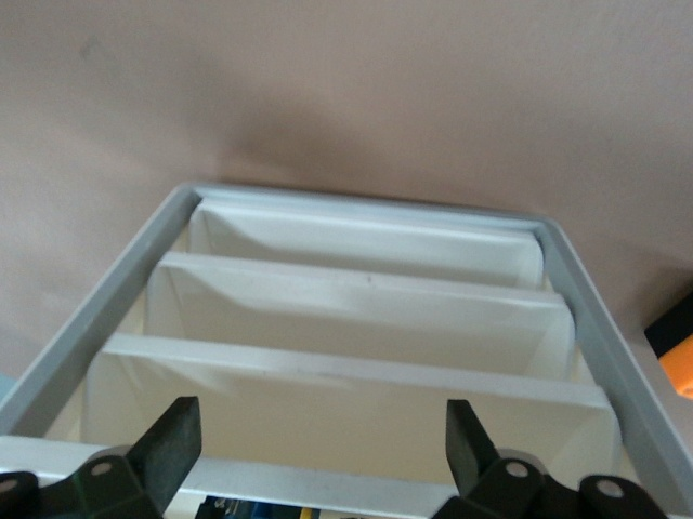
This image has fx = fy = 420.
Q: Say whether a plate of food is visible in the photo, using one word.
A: No
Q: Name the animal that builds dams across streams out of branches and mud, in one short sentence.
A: Beavers build dams out of branches and mud.
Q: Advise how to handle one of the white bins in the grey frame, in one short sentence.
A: Grip it by its front rim and pull it slowly and level so it doesn't tip.
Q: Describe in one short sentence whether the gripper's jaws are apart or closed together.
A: The gripper's jaws are apart.
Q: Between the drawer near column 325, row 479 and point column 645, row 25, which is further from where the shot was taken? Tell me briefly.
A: I think point column 645, row 25.
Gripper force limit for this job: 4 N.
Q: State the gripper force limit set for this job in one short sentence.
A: The gripper force limit is 4 N.
